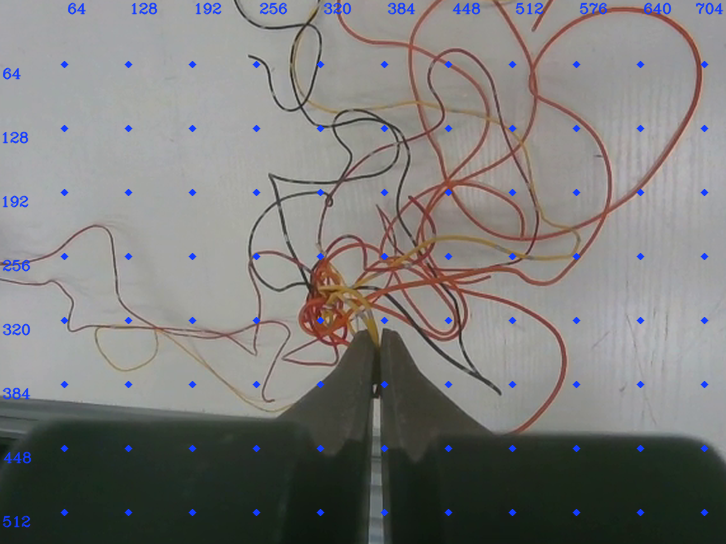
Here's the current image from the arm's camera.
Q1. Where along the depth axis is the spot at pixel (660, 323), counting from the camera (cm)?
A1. 29.8

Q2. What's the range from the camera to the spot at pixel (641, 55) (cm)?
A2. 26.6

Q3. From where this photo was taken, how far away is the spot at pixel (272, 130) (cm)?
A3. 35.8

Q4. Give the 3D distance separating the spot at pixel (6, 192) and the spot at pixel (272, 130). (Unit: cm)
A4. 28.2

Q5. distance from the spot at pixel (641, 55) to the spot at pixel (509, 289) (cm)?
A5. 15.2

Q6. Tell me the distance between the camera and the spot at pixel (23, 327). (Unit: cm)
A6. 49.2

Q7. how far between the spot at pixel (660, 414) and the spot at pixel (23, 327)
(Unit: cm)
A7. 55.4

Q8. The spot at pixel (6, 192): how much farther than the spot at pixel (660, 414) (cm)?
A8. 16.0

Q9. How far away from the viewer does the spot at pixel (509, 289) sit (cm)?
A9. 32.2

